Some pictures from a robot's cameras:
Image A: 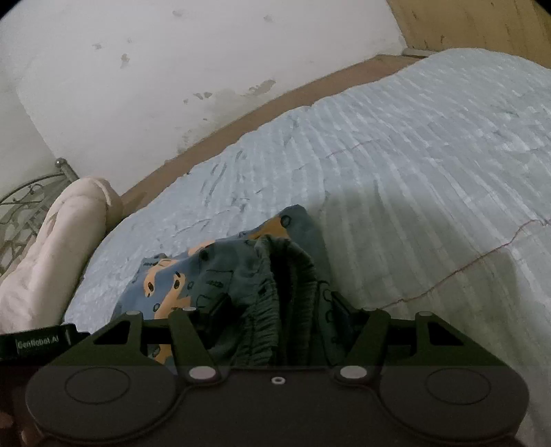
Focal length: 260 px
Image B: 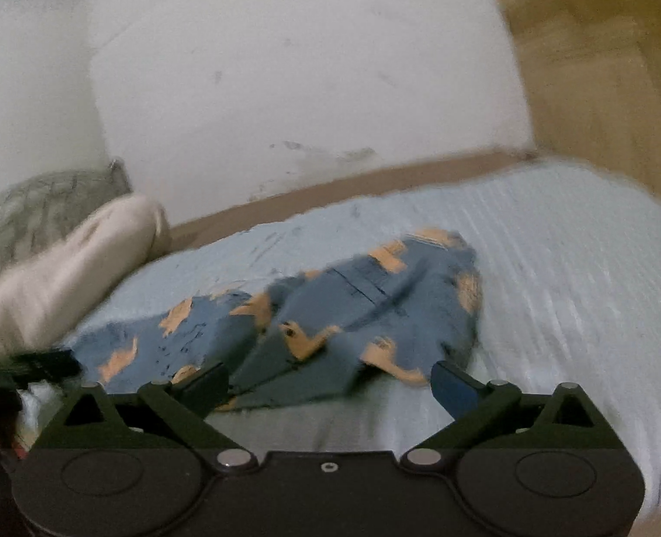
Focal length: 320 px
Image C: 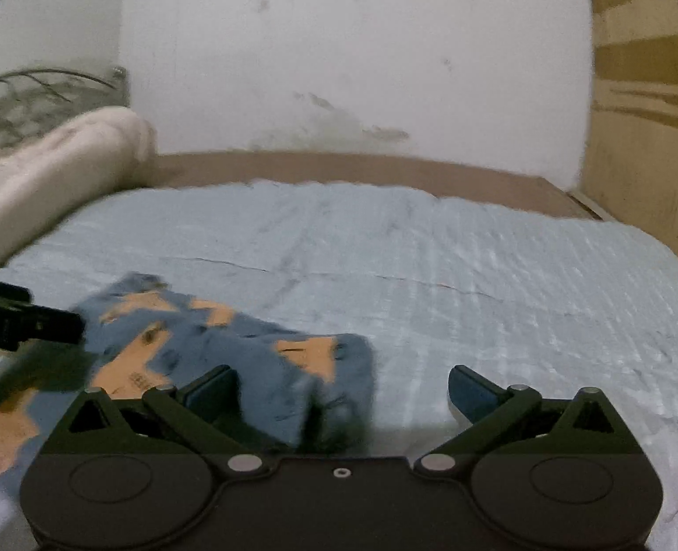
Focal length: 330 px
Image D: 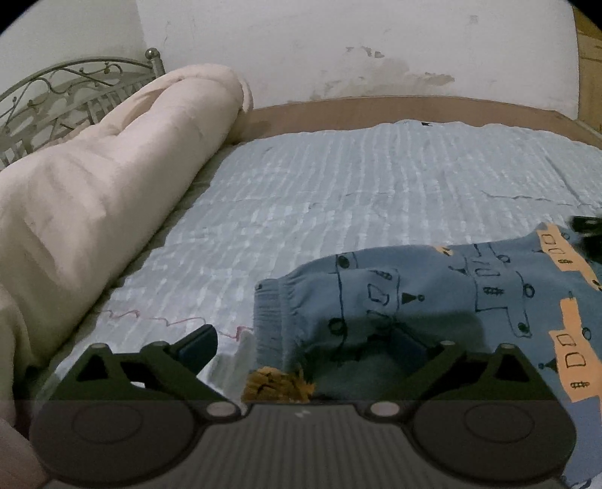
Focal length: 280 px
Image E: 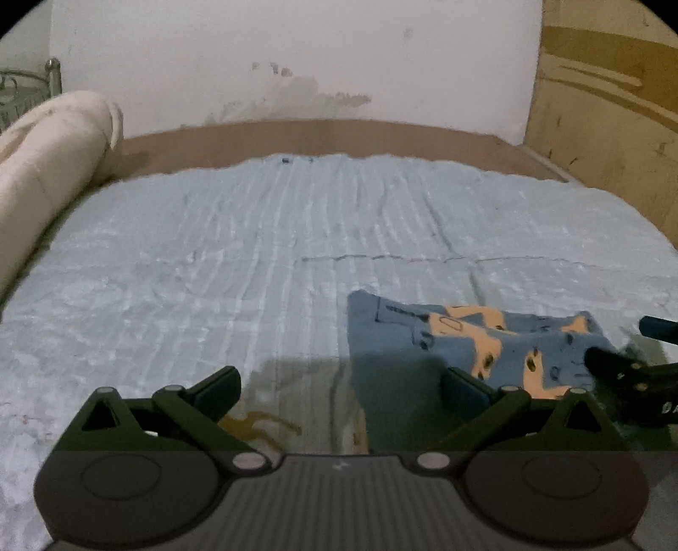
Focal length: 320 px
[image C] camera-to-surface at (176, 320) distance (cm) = 17.3
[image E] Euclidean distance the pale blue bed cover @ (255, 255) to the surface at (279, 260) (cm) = 2.7
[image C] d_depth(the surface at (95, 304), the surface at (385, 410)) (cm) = 2.5
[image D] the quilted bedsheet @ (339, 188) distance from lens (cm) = 31.5
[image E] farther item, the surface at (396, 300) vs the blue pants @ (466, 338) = surface at (396, 300)
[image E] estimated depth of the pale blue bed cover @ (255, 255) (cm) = 28.7
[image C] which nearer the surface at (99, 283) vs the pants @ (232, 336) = pants @ (232, 336)
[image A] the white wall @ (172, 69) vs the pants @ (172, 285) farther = white wall
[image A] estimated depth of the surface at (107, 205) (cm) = 80.8
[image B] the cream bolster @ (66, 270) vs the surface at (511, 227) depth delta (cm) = 26.3
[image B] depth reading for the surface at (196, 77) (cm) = 136.3
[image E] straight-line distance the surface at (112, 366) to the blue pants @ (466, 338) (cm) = 23.4
